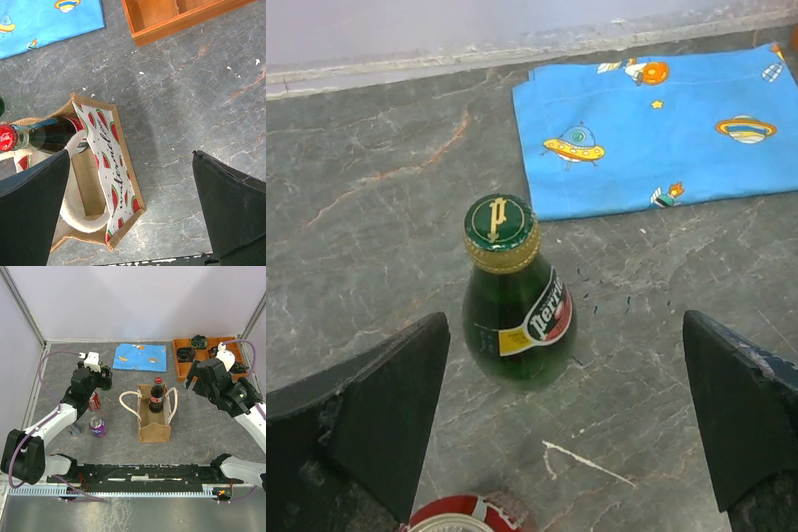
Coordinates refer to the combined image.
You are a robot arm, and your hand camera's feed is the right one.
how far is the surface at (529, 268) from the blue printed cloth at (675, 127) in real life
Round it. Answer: 29 centimeters
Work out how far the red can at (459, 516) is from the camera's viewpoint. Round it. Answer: 18 centimeters
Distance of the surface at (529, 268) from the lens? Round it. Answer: 18 centimeters
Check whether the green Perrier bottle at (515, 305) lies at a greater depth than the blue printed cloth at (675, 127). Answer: No
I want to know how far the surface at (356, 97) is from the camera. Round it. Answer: 44 centimeters
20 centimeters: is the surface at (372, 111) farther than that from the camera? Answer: Yes
